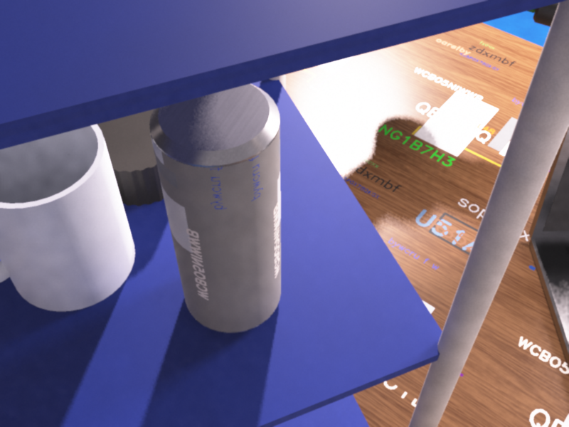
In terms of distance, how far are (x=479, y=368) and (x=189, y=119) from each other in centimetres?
41.9

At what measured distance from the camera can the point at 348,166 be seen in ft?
2.439

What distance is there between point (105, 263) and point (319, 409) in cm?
27.2

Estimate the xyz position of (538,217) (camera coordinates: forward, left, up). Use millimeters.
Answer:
(646, -247, -4)

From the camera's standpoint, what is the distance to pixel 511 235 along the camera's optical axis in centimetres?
26.4

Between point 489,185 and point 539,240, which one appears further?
point 489,185

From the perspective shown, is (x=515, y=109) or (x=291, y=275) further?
(x=515, y=109)

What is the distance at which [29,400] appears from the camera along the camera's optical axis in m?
0.331

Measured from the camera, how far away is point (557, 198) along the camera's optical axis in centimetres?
62.9

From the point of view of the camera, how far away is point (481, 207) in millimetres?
705

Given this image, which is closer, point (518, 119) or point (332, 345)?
point (518, 119)

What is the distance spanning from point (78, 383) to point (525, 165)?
0.239m

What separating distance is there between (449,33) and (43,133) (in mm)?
835

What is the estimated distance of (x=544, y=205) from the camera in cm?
63.6

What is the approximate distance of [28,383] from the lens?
0.337 metres

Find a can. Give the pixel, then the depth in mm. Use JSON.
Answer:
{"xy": [223, 203], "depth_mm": 272}

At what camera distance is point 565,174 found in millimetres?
611

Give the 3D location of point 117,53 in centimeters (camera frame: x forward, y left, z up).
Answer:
(16.2, 4.0, 3.9)
